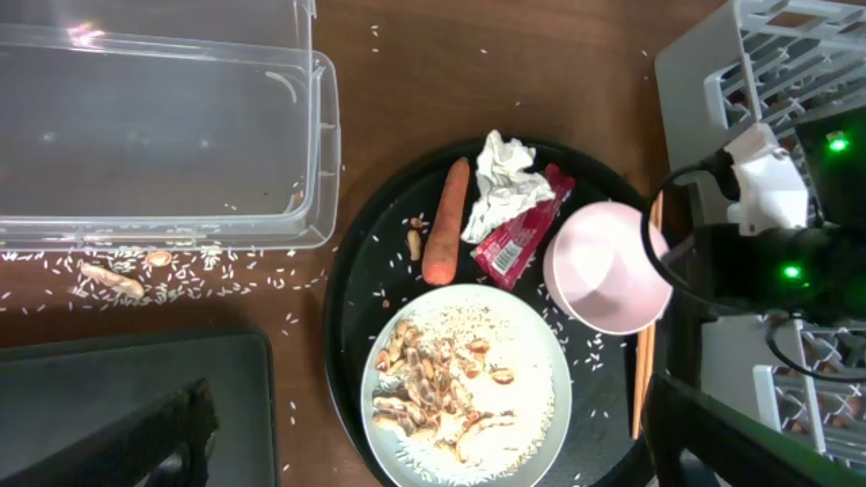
Operator: Which should be considered closer to the gripper's fingertips, the red wrapper or the round black tray @ x=600, y=455?
Robot: red wrapper
Operator: With fingertips that can travel 30 centimetres in a straight line, would the gripper manage to reach the beige scrap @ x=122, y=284? (yes/no)
Robot: No.
Operator: Measured against the white tissue, does the beige scrap sit left or right in the frame?
Robot: left
Operator: To get the carrot over to the beige scrap, would it have to go right or left in the image?
Robot: left
Operator: Which way, up or down in the image, would the carrot have to slide to end up at the round black tray @ x=600, y=455?
Robot: down
Operator: Should the beige scrap go down or up in the frame in order to reach the white tissue?
Robot: up
Operator: moving the gripper 10 centimetres forward: do the fingertips end up short of the carrot? (yes/no)
Robot: Yes.
